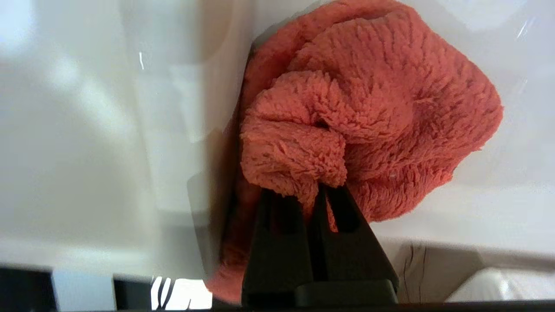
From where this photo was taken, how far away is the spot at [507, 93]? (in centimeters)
12.3 centimeters.
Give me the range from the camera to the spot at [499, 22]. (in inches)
4.3 inches.
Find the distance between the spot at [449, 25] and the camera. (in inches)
4.4 inches.
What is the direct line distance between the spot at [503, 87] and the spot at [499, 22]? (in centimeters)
2.8 centimeters.
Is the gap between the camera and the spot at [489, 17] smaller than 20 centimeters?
Yes.
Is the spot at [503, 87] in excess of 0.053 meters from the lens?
Yes.
